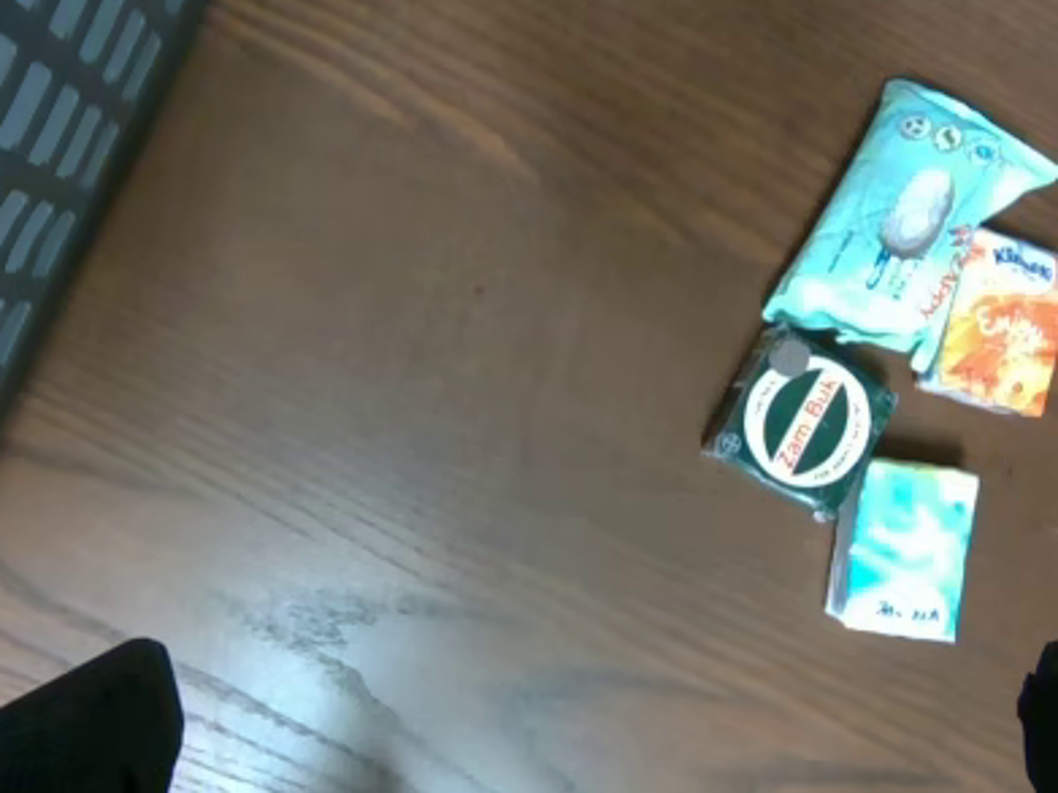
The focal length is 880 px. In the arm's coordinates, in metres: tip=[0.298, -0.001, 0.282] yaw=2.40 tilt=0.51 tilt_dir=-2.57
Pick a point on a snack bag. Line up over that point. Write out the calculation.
Snack bag: at (994, 369)
Where the gripper would land: (495, 484)
Gap right in the image ≈ 0.214 m
Gap up in the image ≈ 0.052 m
Image right, in the arm's axes = (cos(yaw), sin(yaw)) = (cos(2.40), sin(2.40)) = (-0.737, 0.675)
Image up, in the arm's axes = (-sin(yaw), cos(yaw)) = (-0.675, -0.737)
Move = gap right · image right + gap up · image up = 0.214 · (-0.737, 0.675) + 0.052 · (-0.675, -0.737) = (-0.193, 0.106) m
Target = tip + move = (0.298, -0.001) + (-0.193, 0.106) = (0.105, 0.105) m
Distance to move = √((-0.193)² + 0.106²) = 0.220 m
Already lined up (within 0.02 m)? 0.220 ≥ 0.02, so no
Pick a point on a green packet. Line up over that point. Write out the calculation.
Green packet: at (799, 420)
Where the gripper would land: (495, 484)
Gap right in the image ≈ 0.128 m
Gap up in the image ≈ 0.029 m
Image right, in the arm's axes = (cos(yaw), sin(yaw)) = (cos(2.40), sin(2.40)) = (-0.737, 0.675)
Image up, in the arm's axes = (-sin(yaw), cos(yaw)) = (-0.675, -0.737)
Move = gap right · image right + gap up · image up = 0.128 · (-0.737, 0.675) + 0.029 · (-0.675, -0.737) = (-0.114, 0.065) m
Target = tip + move = (0.298, -0.001) + (-0.114, 0.065) = (0.184, 0.064) m
Distance to move = √((-0.114)² + 0.065²) = 0.131 m
Already lined up (within 0.02 m)? 0.131 ≥ 0.02, so no
